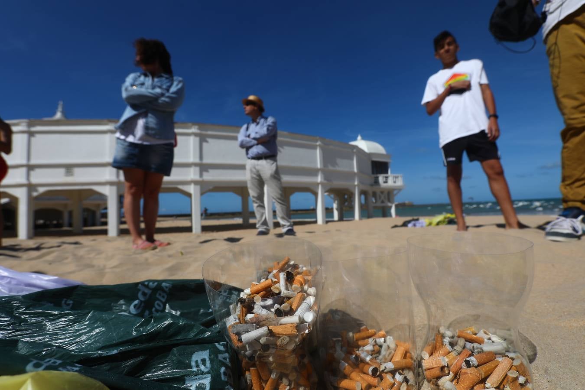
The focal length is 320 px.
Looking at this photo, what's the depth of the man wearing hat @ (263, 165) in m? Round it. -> 3.6 m.
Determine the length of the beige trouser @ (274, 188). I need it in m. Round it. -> 0.8 m.
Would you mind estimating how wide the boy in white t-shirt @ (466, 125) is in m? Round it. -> 0.5 m.
